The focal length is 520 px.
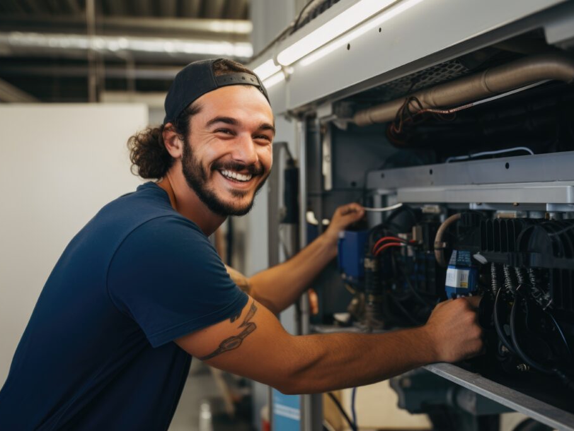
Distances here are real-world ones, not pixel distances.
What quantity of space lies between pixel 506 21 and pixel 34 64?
5.09m

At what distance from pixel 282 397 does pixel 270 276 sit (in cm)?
53

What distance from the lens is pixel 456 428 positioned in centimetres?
194

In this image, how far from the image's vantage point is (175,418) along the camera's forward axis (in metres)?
3.23

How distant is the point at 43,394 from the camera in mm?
1034

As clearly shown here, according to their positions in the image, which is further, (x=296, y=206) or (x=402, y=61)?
(x=296, y=206)

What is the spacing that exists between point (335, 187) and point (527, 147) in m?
0.54

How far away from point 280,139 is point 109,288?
1.07 metres

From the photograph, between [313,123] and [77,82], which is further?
[77,82]

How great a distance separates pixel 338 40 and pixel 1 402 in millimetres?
1025

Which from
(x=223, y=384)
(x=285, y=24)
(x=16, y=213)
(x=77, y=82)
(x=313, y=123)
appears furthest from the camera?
(x=77, y=82)

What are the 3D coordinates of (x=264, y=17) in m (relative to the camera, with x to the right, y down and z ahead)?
(-0.11, -0.98, 2.55)

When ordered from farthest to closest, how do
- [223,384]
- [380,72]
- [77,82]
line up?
[77,82], [223,384], [380,72]

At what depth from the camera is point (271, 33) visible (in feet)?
8.05

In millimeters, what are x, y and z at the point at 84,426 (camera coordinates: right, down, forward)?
(-407, 422, 1040)

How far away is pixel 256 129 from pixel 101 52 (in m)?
3.04

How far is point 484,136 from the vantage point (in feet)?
4.23

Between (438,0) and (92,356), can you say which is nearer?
(438,0)

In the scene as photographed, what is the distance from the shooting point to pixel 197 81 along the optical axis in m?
1.23

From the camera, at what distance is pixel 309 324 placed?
1530 millimetres

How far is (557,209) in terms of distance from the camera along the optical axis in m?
0.92

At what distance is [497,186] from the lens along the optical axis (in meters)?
1.02

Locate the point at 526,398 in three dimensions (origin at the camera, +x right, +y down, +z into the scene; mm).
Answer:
(377, 287, 807)
